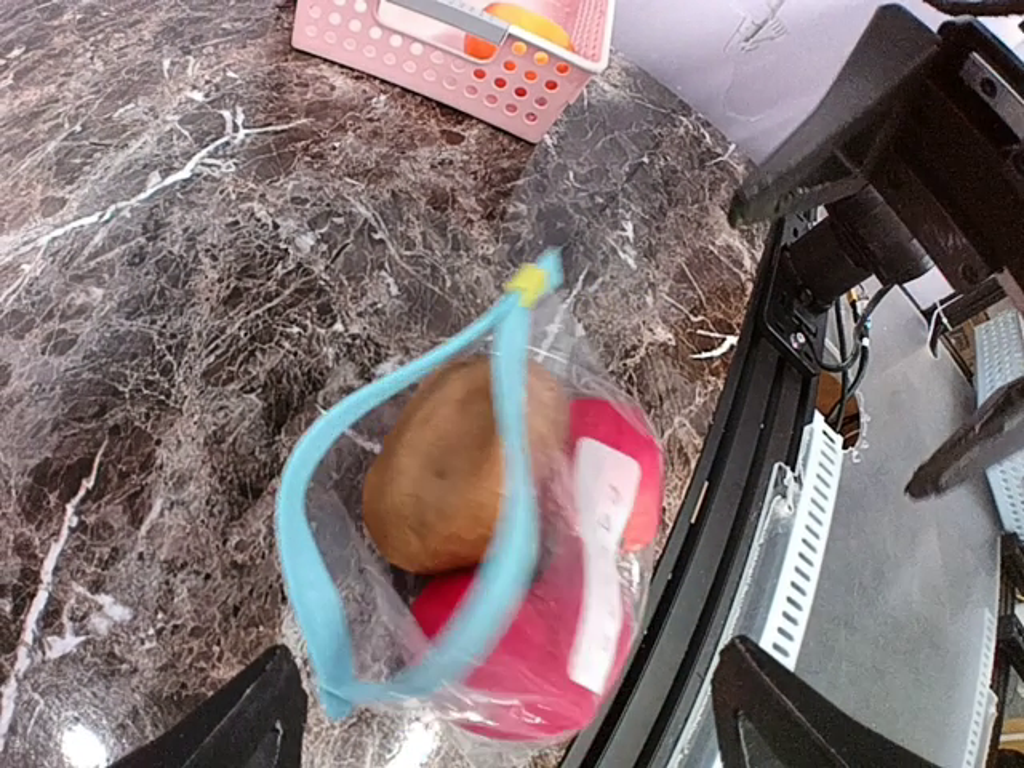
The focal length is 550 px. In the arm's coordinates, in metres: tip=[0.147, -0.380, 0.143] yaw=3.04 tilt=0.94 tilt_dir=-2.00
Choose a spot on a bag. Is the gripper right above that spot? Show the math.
Bag: pixel (514, 644)
Spot straight below the gripper: (379, 652)
Offset right in the picture ≈ 0.028 m
Offset up in the picture ≈ 0.006 m
Picture right, in the arm's axes = (cos(yaw), sin(yaw)) = (cos(3.04), sin(3.04)) = (-0.995, 0.101)
Picture up, in the arm's axes = (-sin(yaw), cos(yaw)) = (-0.101, -0.995)
Move = offset right · picture right + offset up · picture up = 0.028 · (-0.995, 0.101) + 0.006 · (-0.101, -0.995) = (-0.028, -0.003) m
Goal = tip + move = (0.147, -0.380) + (-0.028, -0.003) = (0.119, -0.383) m
Length of the move = √((-0.028)² + (-0.003)²) = 0.028 m
Lined up (within 0.02 m)? 0.028 ≥ 0.02, so no
